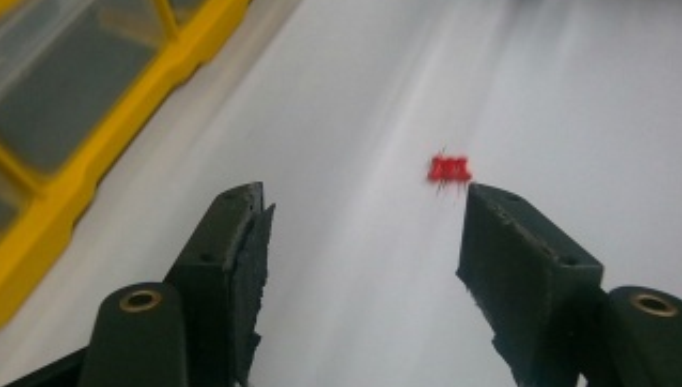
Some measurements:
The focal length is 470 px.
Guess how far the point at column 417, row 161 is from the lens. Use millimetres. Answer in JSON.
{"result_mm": 272}

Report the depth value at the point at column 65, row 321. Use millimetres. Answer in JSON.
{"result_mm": 224}

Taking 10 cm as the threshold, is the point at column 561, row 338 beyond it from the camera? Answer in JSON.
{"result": false}

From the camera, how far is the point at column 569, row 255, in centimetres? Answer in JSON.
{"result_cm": 7.4}

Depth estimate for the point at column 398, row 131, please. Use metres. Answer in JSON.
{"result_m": 0.282}

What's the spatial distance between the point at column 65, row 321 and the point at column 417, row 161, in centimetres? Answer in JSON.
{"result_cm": 20.4}

